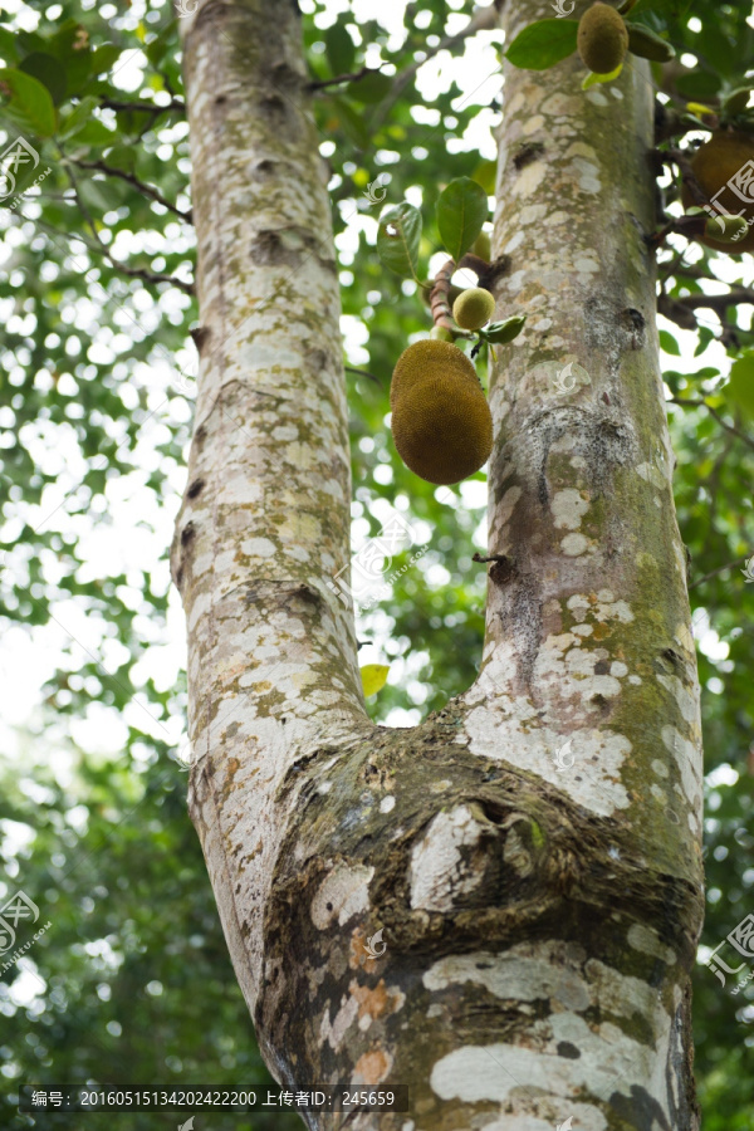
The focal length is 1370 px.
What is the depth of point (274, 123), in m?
2.63
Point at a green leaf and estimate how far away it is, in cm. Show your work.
Pixel: (461, 215)
Edge pixels: (455, 260), (468, 177)
Apparent span = √((468 − 455)² + (260 − 177)²) = 84 px
True span ≈ 13.2 cm
Distance = focal length × true span ÷ apparent span = 1370 × 13.2 ÷ 84 = 215.3 cm
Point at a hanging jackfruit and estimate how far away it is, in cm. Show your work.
Pixel: (440, 414)
Edge pixels: (425, 341), (454, 481)
Apparent span = √((454 − 425)² + (481 − 341)²) = 143 px
True span ≈ 20.8 cm
Distance = focal length × true span ÷ apparent span = 1370 × 20.8 ÷ 143 = 199.3 cm
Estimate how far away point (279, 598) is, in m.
1.93
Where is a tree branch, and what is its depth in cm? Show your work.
Pixel: (109, 255)
Edge pixels: (65, 167), (191, 294)
Apparent span = √((191 − 65)² + (294 − 167)²) = 179 px
True span ≈ 34.7 cm
Distance = focal length × true span ÷ apparent span = 1370 × 34.7 ÷ 179 = 265.6 cm
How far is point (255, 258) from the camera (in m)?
2.37
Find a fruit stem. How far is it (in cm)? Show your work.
Pixel: (442, 298)
Edge pixels: (442, 264), (445, 328)
Apparent span = √((445 − 442)² + (328 − 264)²) = 64 px
True span ≈ 10.4 cm
Distance = focal length × true span ÷ apparent span = 1370 × 10.4 ÷ 64 = 222.6 cm
